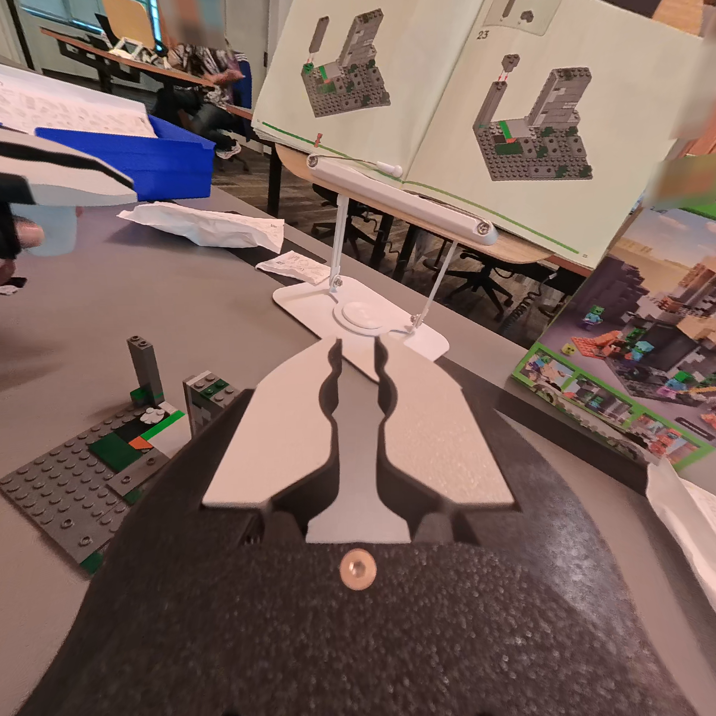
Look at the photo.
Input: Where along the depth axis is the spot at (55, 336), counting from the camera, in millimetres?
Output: 275 mm.
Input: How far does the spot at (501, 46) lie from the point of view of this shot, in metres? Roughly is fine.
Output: 0.26 m.
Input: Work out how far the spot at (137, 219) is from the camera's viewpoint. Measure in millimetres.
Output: 412 mm.
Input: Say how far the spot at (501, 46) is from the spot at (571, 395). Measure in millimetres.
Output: 358 mm.
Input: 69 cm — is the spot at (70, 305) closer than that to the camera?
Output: Yes.
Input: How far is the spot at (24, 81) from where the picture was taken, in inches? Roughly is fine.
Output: 19 in.
